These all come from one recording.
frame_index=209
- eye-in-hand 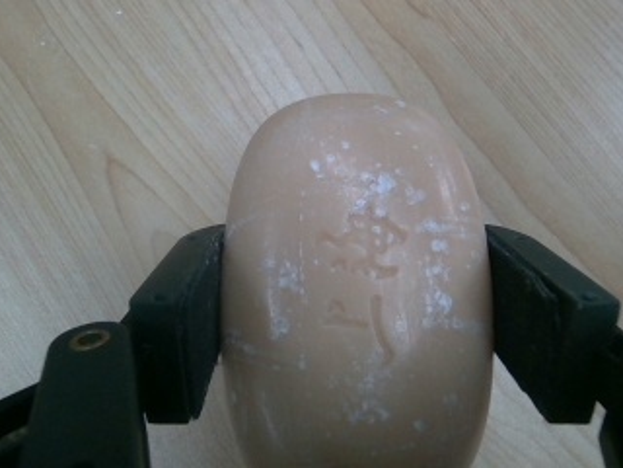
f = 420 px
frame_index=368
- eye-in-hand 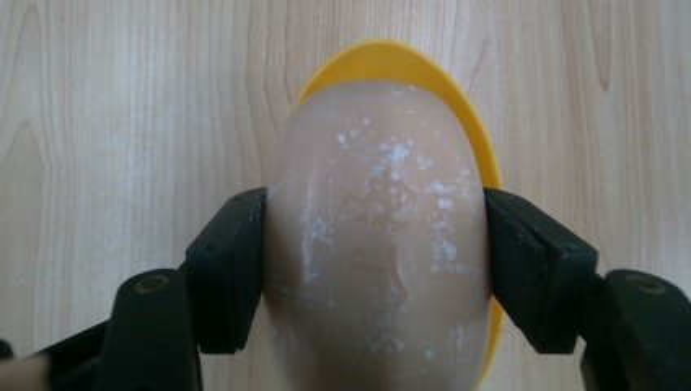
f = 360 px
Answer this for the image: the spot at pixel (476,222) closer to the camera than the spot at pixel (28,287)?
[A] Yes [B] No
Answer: A
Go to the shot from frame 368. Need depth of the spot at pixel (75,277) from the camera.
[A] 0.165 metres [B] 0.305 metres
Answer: A
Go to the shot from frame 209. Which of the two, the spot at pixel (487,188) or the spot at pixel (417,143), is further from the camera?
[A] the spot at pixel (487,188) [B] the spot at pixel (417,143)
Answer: A
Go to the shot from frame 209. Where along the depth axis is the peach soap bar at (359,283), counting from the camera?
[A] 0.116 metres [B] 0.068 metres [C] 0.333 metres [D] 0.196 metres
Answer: B
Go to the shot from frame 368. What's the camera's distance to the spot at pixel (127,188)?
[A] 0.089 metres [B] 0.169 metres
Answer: B
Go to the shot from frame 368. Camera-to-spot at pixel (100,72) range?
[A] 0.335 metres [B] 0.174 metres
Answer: B
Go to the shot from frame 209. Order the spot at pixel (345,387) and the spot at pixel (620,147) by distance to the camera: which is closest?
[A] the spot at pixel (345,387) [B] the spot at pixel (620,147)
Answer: A
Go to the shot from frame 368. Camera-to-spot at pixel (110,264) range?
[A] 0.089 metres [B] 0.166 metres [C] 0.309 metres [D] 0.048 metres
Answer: B
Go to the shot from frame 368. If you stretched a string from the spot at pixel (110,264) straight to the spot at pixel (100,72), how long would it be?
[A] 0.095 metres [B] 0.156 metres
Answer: A
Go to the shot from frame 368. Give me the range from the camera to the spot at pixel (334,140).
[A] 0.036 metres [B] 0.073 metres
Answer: B
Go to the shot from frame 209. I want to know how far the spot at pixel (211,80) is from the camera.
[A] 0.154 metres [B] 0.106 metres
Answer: A
